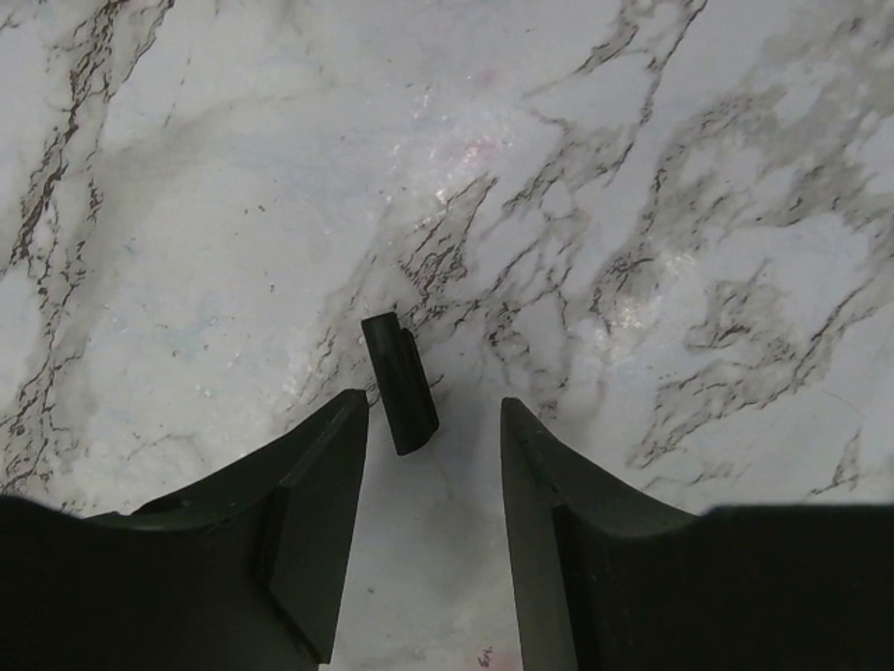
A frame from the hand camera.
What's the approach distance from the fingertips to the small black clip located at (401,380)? About 1.4 cm, forward only.
